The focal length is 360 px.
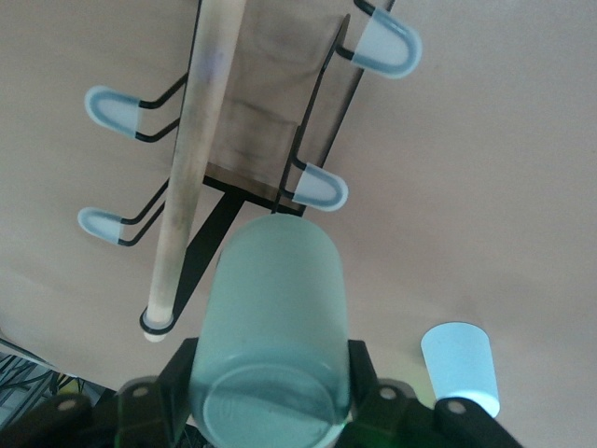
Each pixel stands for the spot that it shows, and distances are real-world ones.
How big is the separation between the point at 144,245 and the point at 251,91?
22.5 centimetres

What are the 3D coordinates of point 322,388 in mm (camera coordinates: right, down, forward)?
(7, 53, 117)

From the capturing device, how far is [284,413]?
0.120 m

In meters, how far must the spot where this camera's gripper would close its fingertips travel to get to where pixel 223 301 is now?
0.044

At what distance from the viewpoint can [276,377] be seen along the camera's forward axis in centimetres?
11.5

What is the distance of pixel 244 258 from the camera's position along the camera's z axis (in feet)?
0.520

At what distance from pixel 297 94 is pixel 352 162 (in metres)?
0.076

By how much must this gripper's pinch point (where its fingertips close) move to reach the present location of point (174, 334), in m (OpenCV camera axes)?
(-0.165, 0.092, 0.337)

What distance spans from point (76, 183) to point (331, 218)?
10.78 inches

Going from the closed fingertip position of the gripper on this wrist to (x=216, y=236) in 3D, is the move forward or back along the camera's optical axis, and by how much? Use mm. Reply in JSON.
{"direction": "forward", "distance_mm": 122}

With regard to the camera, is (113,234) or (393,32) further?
(113,234)

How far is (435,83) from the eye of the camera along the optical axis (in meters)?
0.277

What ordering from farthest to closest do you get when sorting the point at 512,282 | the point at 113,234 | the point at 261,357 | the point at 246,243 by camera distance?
1. the point at 512,282
2. the point at 113,234
3. the point at 246,243
4. the point at 261,357

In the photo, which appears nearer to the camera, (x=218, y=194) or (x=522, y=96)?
(x=522, y=96)

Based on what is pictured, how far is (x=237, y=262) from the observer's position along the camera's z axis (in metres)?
0.158

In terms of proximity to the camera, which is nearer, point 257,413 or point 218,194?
point 257,413

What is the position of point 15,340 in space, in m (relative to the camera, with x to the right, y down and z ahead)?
(-0.455, 0.183, 0.570)

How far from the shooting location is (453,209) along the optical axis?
0.333 meters

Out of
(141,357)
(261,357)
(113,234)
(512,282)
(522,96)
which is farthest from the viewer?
(141,357)

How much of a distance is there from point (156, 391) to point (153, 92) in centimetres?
27.7

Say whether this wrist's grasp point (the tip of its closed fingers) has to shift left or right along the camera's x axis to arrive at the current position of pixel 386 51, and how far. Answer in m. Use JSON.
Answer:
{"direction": "right", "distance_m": 0.043}

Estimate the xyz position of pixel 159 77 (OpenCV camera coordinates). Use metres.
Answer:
(-0.122, -0.127, 0.308)

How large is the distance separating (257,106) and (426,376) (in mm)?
393

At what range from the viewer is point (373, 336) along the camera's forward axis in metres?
0.441

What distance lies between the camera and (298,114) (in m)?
0.308

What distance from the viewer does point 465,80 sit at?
10.75 inches

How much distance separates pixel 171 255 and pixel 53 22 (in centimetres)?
25.9
